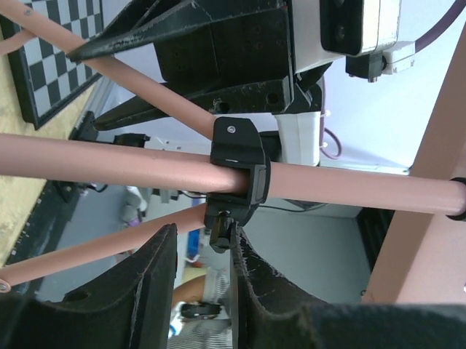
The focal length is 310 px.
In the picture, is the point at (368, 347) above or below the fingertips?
Below
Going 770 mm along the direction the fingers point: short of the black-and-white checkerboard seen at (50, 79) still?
No
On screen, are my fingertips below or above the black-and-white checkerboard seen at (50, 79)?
Below
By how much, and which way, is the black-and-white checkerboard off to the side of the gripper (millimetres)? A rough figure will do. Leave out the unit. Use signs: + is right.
-235
